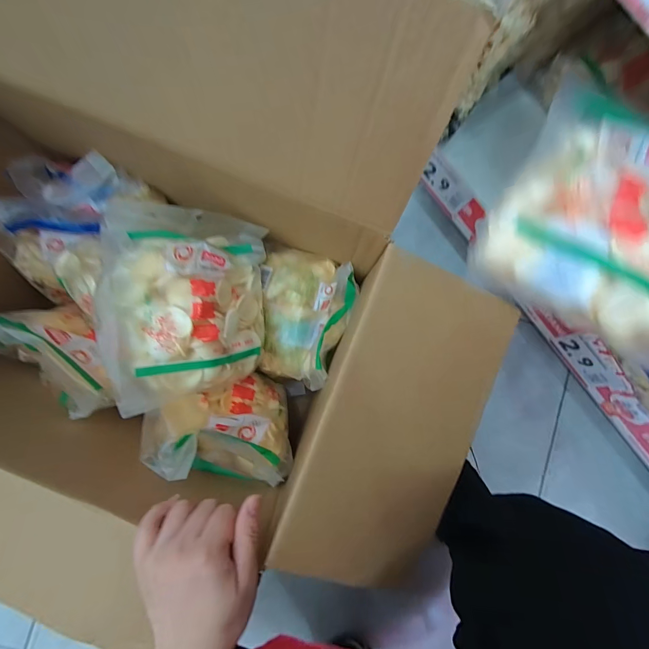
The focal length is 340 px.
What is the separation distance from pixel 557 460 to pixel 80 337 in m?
0.820

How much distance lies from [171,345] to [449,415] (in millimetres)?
303

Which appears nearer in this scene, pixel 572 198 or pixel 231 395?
pixel 572 198

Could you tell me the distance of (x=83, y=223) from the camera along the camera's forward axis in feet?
1.606

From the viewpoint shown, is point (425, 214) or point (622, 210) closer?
point (622, 210)

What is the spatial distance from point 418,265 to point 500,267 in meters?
0.072

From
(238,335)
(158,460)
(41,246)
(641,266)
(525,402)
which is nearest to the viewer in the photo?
(641,266)

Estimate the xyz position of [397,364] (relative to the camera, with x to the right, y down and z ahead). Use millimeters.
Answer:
(66, 36, 311)

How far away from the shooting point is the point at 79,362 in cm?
43.2

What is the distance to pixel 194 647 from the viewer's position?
248mm

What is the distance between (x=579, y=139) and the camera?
303mm

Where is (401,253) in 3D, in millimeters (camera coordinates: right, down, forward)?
(67, -62, 298)

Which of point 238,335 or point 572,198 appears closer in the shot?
point 572,198

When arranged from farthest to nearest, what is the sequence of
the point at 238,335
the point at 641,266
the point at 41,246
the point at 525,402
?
the point at 525,402, the point at 41,246, the point at 238,335, the point at 641,266

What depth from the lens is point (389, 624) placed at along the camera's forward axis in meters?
0.611

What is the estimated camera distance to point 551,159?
30.0 centimetres

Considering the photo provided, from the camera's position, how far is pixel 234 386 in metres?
0.470

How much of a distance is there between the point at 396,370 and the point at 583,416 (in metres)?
0.545

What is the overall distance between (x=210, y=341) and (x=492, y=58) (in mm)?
513

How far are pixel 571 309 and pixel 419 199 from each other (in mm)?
408

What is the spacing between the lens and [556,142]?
1.004ft

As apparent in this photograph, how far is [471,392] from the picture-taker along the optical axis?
0.327 m

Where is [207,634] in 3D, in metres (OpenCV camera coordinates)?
(-0.086, 0.226, 0.250)
